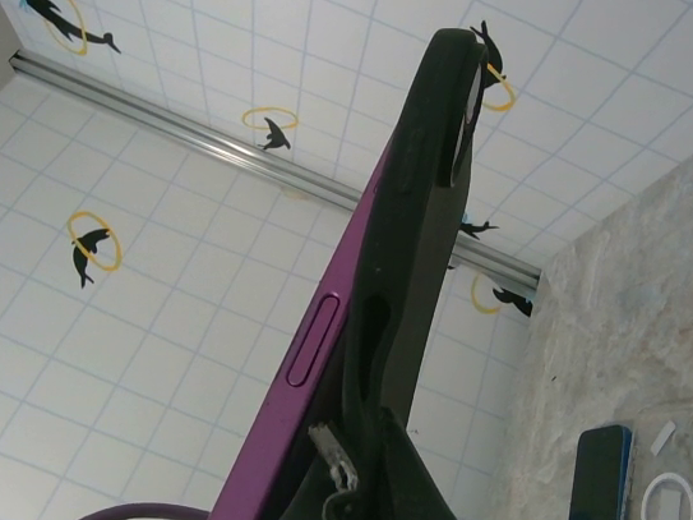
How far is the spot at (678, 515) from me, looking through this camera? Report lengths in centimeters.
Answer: about 34.7 cm
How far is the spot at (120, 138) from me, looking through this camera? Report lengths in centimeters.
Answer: about 83.8 cm
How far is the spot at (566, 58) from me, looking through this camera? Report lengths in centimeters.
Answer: about 49.4 cm
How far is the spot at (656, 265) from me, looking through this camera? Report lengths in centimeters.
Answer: about 49.6 cm
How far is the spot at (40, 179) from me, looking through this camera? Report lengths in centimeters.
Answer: about 78.9 cm
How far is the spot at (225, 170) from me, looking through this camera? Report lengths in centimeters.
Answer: about 84.9 cm
